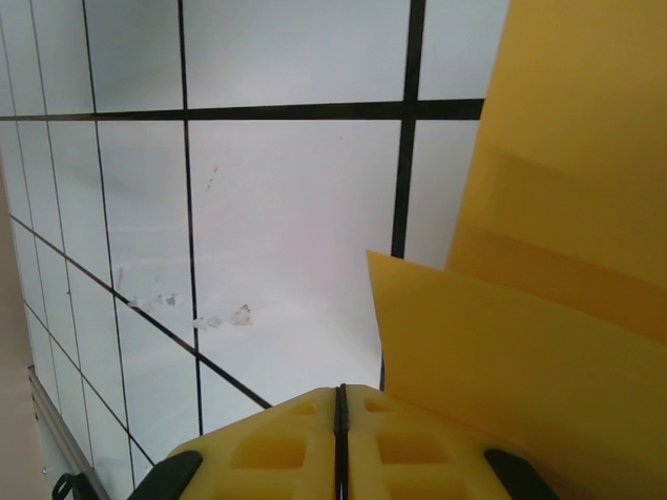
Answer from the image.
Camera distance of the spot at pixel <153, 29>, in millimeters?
About 162 millimeters.

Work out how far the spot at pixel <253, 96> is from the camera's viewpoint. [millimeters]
About 126 millimeters.

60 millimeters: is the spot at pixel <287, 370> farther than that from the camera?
Yes.

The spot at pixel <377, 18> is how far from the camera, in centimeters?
About 9.2 centimeters.

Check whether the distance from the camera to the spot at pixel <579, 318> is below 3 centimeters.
No.

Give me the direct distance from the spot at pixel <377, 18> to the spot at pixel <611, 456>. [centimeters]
About 9.4 centimeters.

